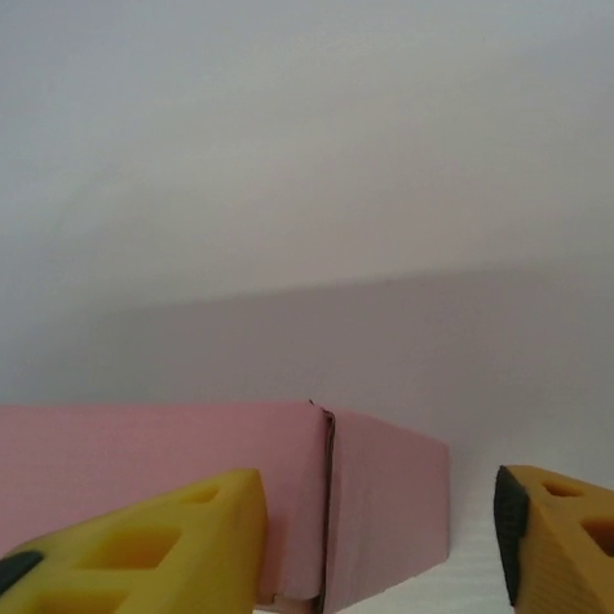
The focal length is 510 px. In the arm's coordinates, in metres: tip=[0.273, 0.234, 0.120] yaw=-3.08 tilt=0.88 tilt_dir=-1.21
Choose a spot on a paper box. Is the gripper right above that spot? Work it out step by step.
Paper box: pixel (378, 499)
Going straight down, the gripper lands at: (481, 496)
Error right in the image ~ -0.012 m
Error up in the image ~ 0.000 m
Image right, in the arm's axes = (cos(yaw), sin(yaw)) = (cos(-3.08), sin(-3.08)) = (-0.998, -0.062)
Image up, in the arm's axes = (-sin(yaw), cos(yaw)) = (0.062, -0.998)
Move = error right * image right + error up * image up = -0.012 * (-0.998, -0.062) + 0.000 * (0.062, -0.998) = (0.012, 0.001) m
Goal = tip + move = (0.273, 0.234) + (0.012, 0.001) = (0.285, 0.235) m
Distance to move = sqrt(0.012**2 + 0.001**2) = 0.012 m
Lined up (within 0.02 m)? 0.012 < 0.02, so yes
